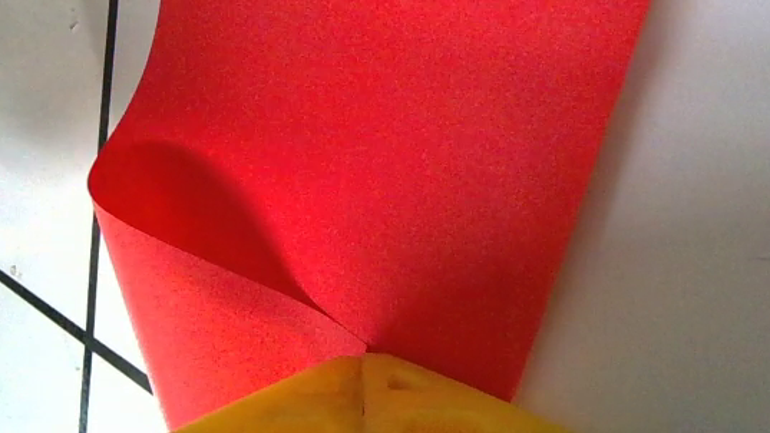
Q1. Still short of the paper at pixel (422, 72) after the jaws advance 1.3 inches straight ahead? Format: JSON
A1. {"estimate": false}

